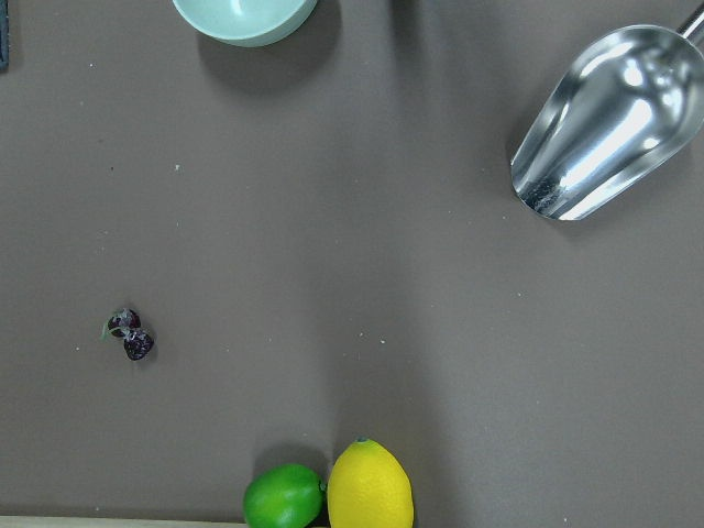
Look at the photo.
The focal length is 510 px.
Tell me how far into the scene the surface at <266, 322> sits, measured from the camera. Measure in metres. It's roughly 0.451 metres from the lens.
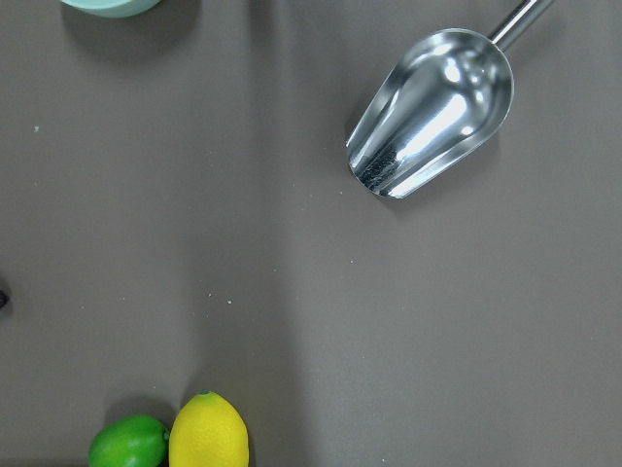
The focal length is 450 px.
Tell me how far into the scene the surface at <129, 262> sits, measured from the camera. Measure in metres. It's roughly 0.420 metres from the lens.
